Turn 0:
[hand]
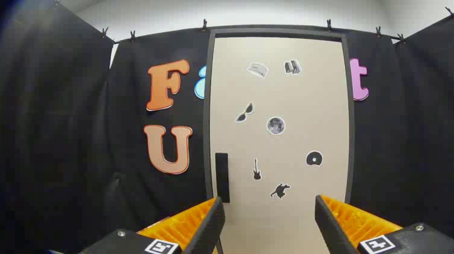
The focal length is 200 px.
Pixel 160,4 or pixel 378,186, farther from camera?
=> pixel 160,4
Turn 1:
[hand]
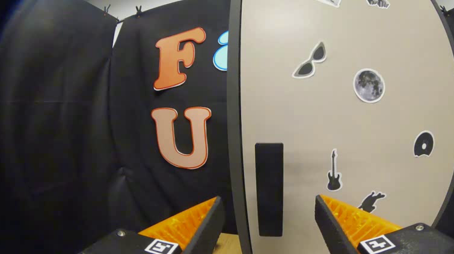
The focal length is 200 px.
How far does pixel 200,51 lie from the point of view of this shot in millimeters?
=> 814mm
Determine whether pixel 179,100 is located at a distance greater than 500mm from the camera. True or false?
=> true
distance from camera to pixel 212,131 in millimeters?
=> 821mm
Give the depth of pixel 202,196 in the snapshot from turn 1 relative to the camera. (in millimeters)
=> 886mm
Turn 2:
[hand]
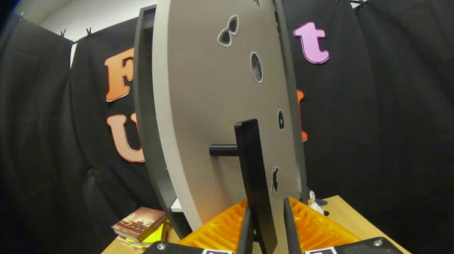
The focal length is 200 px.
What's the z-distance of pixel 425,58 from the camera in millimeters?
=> 479mm
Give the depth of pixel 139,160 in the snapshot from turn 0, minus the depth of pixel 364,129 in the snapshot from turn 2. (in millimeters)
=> 263mm
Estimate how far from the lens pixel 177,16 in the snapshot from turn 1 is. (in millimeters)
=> 855mm
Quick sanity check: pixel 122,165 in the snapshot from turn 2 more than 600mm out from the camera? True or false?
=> true
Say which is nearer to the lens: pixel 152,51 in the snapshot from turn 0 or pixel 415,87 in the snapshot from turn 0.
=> pixel 415,87 in the snapshot from turn 0
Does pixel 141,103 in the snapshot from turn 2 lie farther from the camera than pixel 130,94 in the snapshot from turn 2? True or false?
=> false
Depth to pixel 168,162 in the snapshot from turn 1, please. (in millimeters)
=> 911mm
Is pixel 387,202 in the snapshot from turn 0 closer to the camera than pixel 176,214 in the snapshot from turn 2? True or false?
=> false
